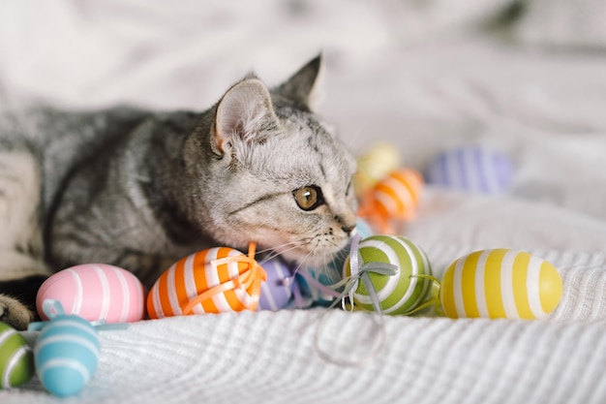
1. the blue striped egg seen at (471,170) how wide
3.4 cm.
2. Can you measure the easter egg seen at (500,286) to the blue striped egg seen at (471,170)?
22.1 cm.
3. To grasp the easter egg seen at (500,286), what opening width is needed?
3.2 cm.
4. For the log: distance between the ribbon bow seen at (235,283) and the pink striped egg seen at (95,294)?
6.9 cm.
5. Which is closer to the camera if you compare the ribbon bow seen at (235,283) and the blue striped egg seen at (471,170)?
The ribbon bow.
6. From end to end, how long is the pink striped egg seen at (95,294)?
5.2 cm.
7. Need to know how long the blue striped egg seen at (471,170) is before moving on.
6.3 cm.
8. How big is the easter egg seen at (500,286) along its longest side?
5.8 cm.
